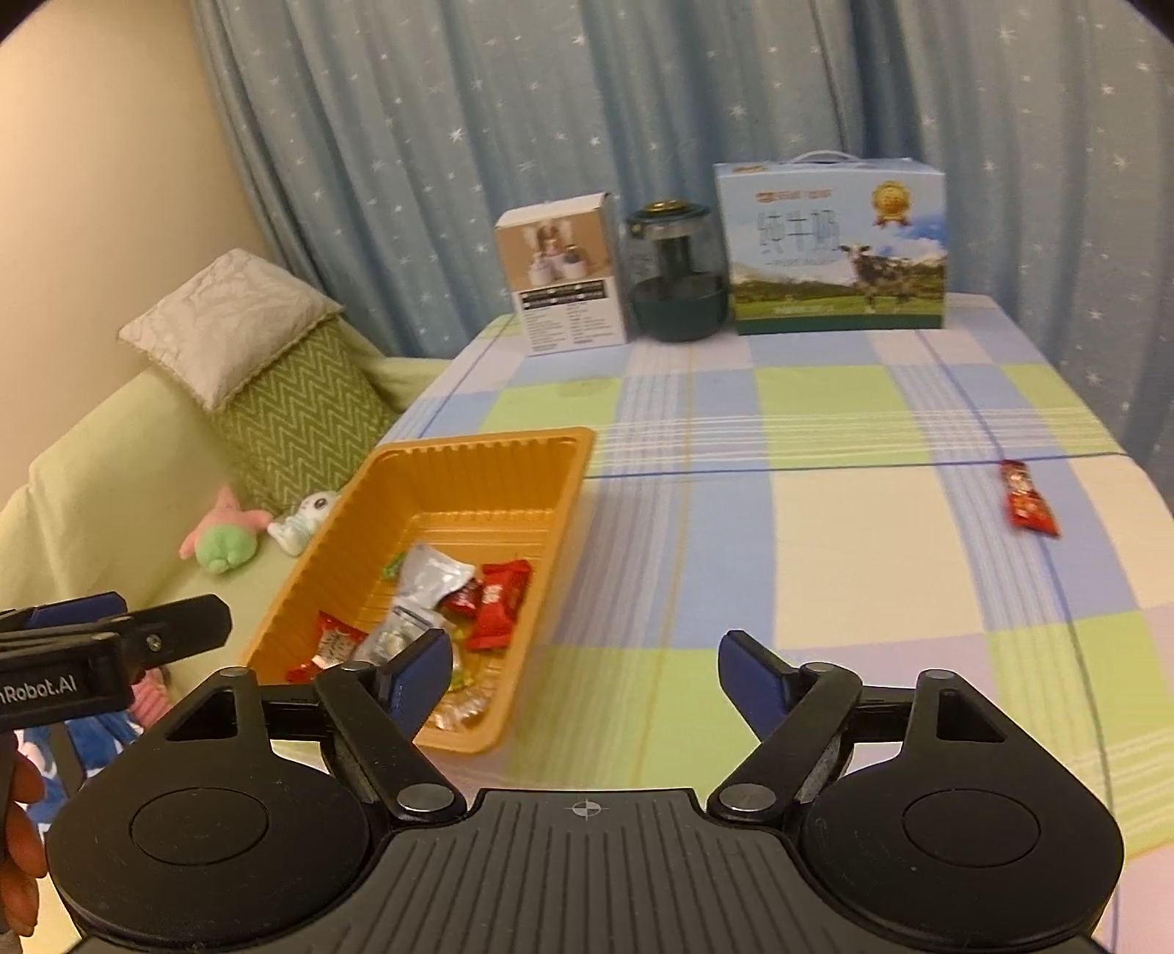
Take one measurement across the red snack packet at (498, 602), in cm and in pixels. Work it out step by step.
True span ≈ 6.3 cm
Edges: (488, 649), (508, 562)
Span in the image = √((508 − 488)² + (649 − 562)²) = 89 px
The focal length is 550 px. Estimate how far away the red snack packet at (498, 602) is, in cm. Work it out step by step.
Distance = focal length × true span / span in the image = 550 × 6.3 / 89 = 38.9 cm
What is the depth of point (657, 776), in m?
0.279
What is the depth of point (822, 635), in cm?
32.0
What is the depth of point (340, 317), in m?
1.420
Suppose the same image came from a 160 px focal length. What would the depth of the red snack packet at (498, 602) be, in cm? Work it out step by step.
Distance = focal length × true span / span in the image = 160 × 6.3 / 89 = 11.3 cm
